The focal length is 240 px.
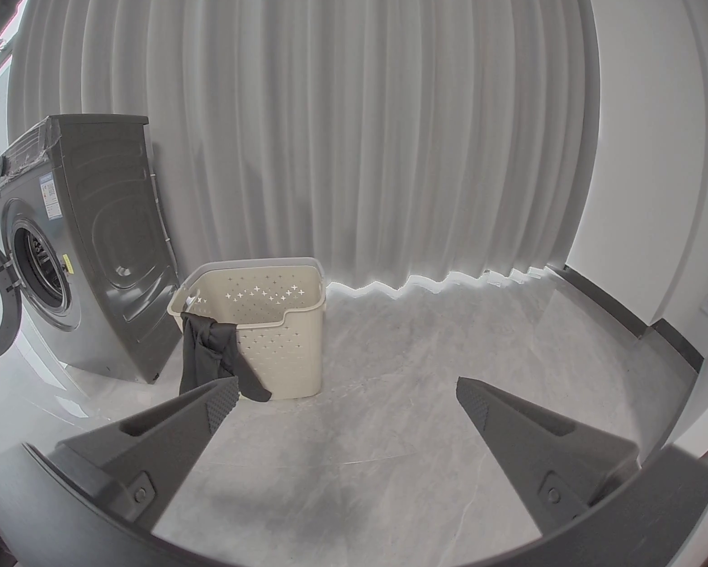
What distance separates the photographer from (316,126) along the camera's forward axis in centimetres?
72.2

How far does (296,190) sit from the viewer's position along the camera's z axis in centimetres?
87.4

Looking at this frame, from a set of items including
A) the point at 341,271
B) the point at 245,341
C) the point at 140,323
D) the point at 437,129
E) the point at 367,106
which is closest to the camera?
the point at 245,341

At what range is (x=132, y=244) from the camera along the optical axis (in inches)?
21.24

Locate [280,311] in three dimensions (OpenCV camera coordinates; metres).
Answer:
(-0.244, 0.096, 0.763)

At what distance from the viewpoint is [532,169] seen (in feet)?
3.020

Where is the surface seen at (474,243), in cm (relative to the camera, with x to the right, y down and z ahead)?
(63.5, -20.2, 114.8)

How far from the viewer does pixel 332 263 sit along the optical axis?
41.39 inches

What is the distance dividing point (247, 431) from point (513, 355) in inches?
37.62

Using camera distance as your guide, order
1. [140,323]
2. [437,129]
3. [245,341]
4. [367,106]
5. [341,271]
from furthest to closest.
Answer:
[341,271], [437,129], [367,106], [140,323], [245,341]

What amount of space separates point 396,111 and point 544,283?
4.415 ft

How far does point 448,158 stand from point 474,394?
1.044 meters

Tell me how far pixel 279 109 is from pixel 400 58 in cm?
50.9

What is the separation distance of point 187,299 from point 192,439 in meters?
0.613

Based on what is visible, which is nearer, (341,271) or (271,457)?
(271,457)

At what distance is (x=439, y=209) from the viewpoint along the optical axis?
101.5 cm

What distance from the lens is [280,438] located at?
1.817ft

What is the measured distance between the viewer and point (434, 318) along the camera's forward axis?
1.006 meters

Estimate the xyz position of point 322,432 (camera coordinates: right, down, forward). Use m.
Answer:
(-0.081, 0.409, 0.582)

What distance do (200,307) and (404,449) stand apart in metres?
0.684

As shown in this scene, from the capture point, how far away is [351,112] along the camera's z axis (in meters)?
0.735

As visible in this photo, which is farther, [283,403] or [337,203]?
[337,203]

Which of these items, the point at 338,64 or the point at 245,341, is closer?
the point at 245,341
